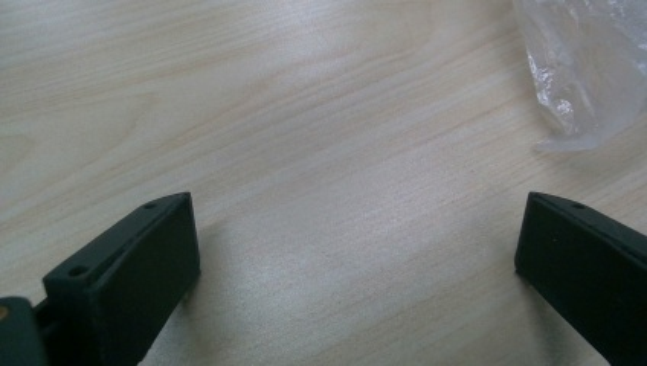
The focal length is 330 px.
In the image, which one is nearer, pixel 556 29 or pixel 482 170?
pixel 482 170

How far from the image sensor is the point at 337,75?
0.135m

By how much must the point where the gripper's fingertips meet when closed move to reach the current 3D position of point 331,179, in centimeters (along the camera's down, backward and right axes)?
(-0.9, -0.5, -0.7)

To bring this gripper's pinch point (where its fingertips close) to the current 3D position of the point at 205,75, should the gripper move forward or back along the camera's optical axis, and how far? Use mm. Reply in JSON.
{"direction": "forward", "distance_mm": 24}

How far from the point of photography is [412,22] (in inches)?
5.83

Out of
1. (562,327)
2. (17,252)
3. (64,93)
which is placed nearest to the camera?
(562,327)

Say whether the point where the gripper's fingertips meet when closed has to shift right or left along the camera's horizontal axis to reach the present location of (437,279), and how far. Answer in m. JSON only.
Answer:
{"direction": "right", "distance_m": 0.026}

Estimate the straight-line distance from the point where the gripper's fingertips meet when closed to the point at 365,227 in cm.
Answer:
0.9

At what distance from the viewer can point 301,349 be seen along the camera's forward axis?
96 millimetres

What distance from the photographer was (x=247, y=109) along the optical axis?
0.131m

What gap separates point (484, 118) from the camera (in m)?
0.129

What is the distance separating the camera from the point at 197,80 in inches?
5.37

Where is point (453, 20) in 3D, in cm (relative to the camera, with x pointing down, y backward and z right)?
(-7.4, -14.9, 5.9)

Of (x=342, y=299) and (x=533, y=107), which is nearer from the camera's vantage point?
(x=342, y=299)

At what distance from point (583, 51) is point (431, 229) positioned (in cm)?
10.3

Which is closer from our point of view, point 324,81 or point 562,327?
point 562,327

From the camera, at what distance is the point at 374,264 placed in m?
0.106

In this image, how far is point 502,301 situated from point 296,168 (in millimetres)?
80

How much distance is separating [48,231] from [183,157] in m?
0.049

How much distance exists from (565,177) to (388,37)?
8.9 centimetres

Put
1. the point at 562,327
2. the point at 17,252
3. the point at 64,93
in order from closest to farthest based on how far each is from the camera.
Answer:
1. the point at 562,327
2. the point at 17,252
3. the point at 64,93

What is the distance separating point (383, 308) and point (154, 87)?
0.398 ft

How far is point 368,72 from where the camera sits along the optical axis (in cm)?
13.6

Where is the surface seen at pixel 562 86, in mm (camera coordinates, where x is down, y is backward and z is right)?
(-39, -131, 95)

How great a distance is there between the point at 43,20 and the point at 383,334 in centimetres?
19.6

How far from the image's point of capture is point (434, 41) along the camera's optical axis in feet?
0.471

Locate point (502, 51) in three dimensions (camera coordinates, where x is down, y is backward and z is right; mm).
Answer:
(-58, -144, 78)
